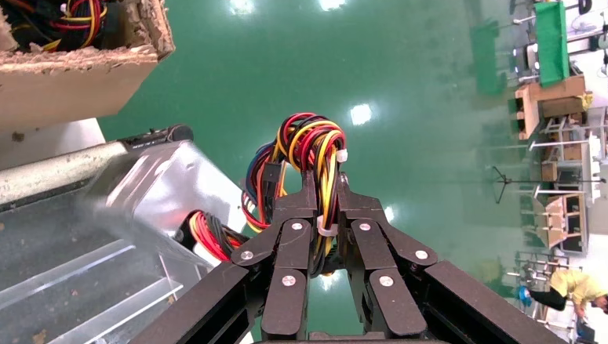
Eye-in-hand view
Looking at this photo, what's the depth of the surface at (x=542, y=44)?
About 3.56 metres
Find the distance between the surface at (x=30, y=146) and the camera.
About 0.42 metres
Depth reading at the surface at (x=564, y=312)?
About 3.27 metres
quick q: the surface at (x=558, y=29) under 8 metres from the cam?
Yes
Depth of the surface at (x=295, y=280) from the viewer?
About 0.09 metres
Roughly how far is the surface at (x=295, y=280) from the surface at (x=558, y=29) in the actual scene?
About 4.47 metres
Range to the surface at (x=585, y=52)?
About 3.63 metres
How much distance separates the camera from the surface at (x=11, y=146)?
About 0.41 metres
